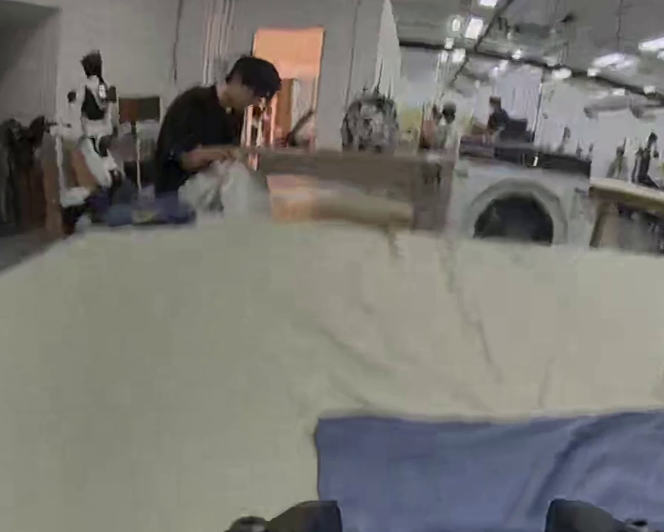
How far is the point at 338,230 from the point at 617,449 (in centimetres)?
87.5

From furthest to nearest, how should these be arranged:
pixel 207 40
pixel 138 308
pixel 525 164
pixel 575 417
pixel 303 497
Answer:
pixel 207 40 → pixel 525 164 → pixel 138 308 → pixel 575 417 → pixel 303 497

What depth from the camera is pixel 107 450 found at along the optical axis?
0.343 m

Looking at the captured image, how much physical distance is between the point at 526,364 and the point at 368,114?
1556 millimetres

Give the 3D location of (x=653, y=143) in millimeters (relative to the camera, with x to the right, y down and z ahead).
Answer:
(5029, -2221, 5231)

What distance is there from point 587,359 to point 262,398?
0.436m

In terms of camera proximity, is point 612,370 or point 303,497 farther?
point 612,370

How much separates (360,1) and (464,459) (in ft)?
22.624

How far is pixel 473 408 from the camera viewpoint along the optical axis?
1.343 feet

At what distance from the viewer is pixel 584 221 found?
1.544 metres

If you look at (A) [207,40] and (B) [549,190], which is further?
(A) [207,40]

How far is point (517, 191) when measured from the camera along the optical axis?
156.1 cm

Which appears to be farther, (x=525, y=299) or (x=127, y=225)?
(x=127, y=225)

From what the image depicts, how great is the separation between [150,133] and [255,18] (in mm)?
2545

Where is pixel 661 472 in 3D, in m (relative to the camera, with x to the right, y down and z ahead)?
(0.319, 0.203, 0.285)

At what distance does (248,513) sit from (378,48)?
6.696 m

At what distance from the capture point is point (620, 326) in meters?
0.594

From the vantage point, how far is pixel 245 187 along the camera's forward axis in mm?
1775

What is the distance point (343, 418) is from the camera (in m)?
0.397

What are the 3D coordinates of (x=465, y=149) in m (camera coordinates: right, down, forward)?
(0.506, -0.472, 1.556)

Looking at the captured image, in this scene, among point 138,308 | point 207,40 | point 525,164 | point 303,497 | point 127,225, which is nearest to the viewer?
point 303,497

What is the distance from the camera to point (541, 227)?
1.608m

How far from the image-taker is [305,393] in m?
0.435
